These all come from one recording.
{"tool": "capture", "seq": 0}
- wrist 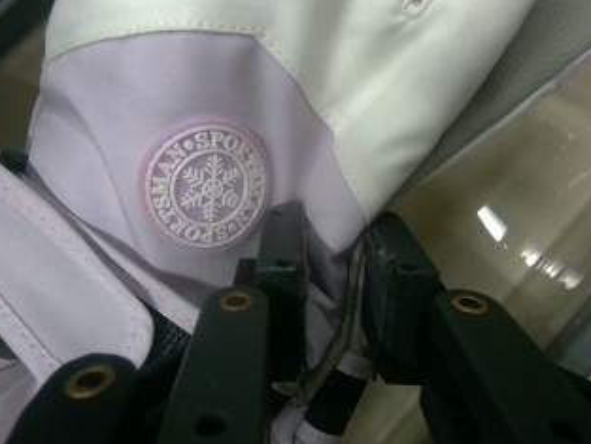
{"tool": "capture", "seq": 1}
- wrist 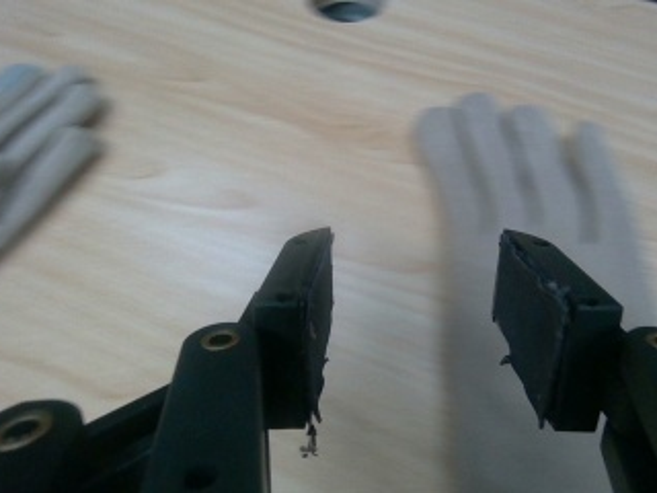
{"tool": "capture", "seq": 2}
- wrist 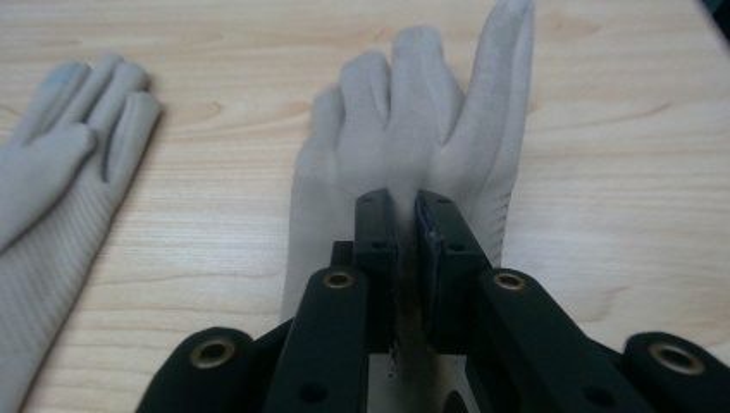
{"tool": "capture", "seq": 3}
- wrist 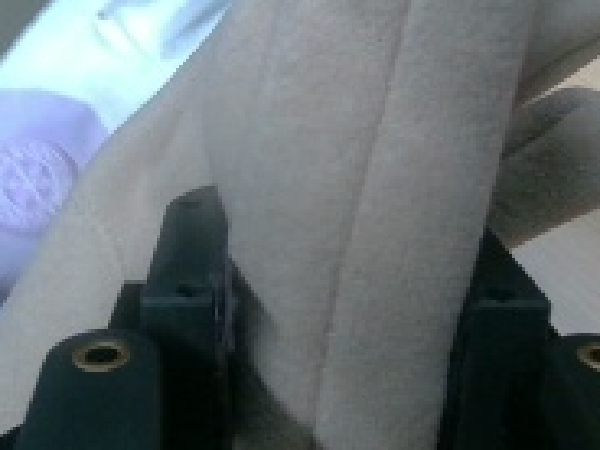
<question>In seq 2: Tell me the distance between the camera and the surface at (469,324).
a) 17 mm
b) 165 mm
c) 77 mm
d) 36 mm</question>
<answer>c) 77 mm</answer>
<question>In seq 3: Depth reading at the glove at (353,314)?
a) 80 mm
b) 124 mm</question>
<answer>a) 80 mm</answer>
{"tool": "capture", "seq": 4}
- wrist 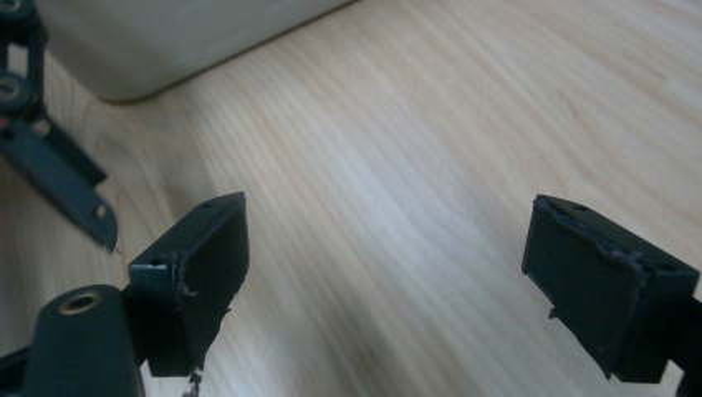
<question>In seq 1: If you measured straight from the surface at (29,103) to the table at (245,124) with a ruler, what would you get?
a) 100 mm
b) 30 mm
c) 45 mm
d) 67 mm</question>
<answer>a) 100 mm</answer>
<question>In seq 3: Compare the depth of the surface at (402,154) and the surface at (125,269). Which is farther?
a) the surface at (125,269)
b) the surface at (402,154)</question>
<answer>a) the surface at (125,269)</answer>
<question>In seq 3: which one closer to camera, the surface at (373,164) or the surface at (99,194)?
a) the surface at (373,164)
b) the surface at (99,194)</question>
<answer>a) the surface at (373,164)</answer>
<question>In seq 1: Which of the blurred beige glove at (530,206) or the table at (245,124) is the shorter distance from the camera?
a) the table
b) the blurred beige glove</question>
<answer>b) the blurred beige glove</answer>
